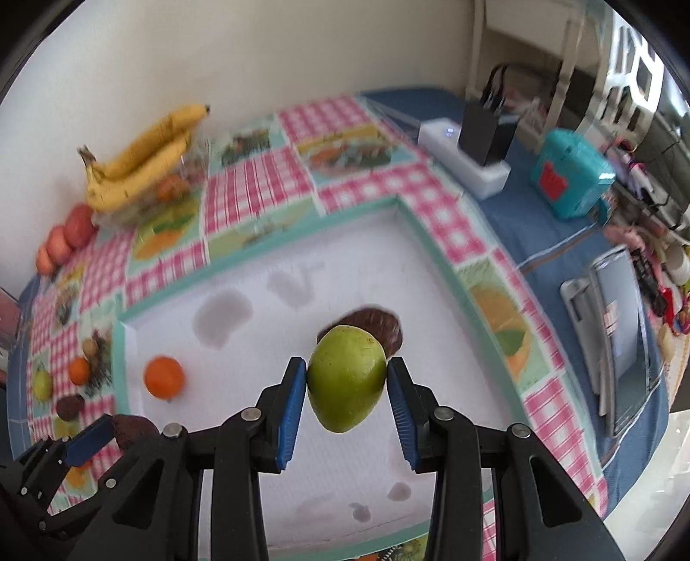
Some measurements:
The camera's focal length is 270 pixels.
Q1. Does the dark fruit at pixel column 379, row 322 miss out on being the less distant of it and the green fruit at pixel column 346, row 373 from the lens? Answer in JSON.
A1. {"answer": "yes"}

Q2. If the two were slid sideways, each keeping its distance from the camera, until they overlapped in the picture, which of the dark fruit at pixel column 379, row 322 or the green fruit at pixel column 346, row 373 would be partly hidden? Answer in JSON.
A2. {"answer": "the dark fruit"}

